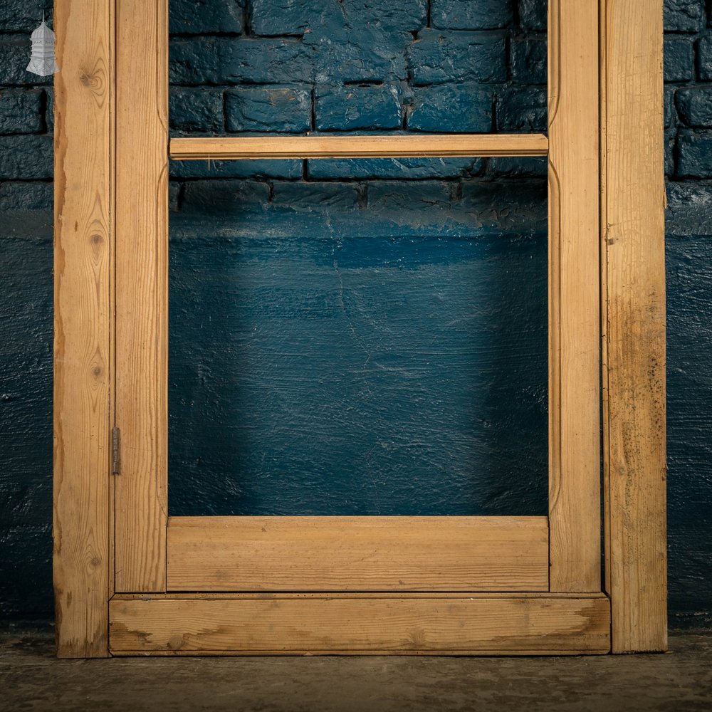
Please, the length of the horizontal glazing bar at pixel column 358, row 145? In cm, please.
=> Around 43.6 cm.
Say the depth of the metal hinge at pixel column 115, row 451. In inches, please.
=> Around 47.8 in.
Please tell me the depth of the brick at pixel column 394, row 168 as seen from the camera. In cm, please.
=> Around 137.6 cm.
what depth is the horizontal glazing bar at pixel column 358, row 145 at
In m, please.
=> Around 1.235 m.
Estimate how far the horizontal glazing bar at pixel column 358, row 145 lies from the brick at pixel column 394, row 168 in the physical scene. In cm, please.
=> Around 14.9 cm.
